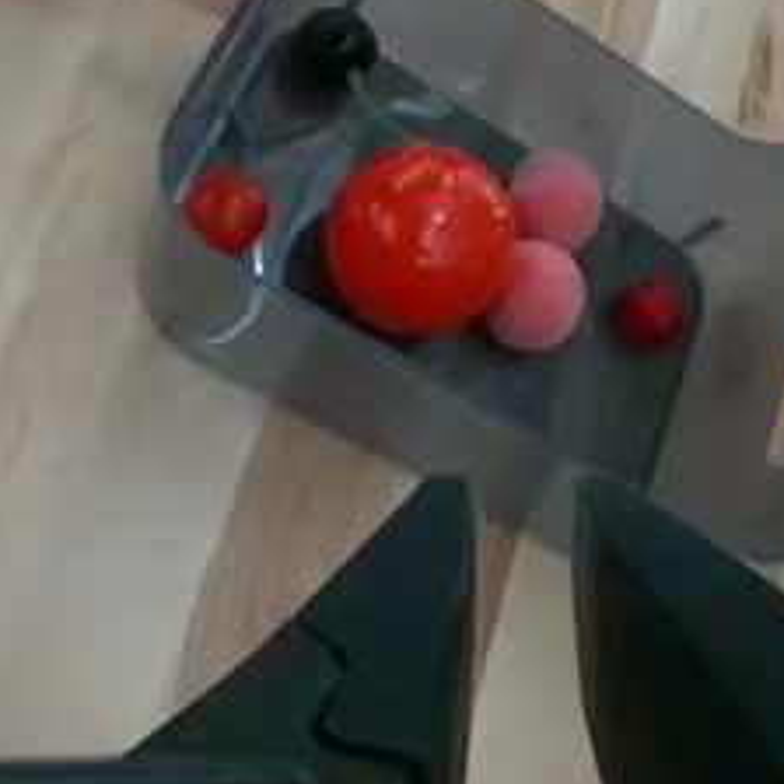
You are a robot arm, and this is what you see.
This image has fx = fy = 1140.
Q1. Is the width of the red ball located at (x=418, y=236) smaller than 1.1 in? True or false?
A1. false

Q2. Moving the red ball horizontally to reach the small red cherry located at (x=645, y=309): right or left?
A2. right

